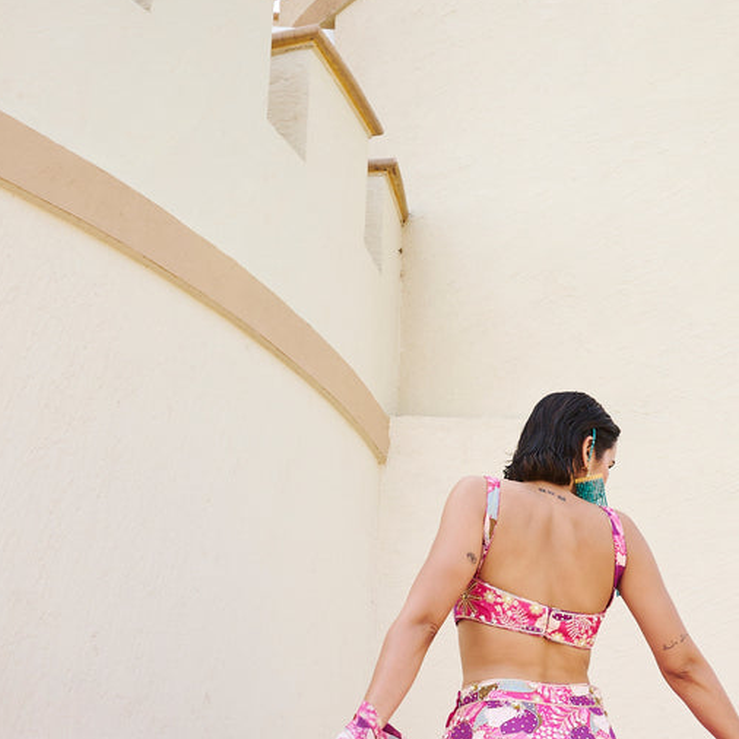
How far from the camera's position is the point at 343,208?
5.02 metres

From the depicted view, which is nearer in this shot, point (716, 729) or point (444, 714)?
point (716, 729)

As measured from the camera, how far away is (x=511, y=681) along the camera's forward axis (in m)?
2.85

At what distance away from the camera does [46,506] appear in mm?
3249

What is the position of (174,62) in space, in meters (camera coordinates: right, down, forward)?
(-0.56, -0.89, 4.01)

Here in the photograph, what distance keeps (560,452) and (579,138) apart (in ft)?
9.34

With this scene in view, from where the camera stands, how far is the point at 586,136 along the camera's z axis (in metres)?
5.65

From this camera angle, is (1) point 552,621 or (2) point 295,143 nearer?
(1) point 552,621

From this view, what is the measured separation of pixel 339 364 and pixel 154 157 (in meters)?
1.14

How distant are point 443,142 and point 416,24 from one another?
2.15 ft

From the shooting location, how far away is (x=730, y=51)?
563cm

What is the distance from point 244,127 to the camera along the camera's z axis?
4.32 m

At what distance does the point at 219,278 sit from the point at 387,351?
61.1 inches

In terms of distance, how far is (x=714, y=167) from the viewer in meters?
5.46

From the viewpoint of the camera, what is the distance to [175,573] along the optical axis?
11.9ft

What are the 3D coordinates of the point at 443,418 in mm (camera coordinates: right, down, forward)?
(297, 197, 5275)

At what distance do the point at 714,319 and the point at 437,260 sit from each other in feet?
4.02

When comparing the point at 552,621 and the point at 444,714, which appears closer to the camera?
the point at 552,621

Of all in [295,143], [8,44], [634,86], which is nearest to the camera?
[8,44]

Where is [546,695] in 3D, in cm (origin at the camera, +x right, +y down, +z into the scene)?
(39, 72, 282)

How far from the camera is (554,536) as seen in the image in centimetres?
299

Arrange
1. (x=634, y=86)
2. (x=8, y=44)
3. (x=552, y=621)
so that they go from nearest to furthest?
(x=552, y=621) → (x=8, y=44) → (x=634, y=86)

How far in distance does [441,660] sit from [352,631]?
381 millimetres
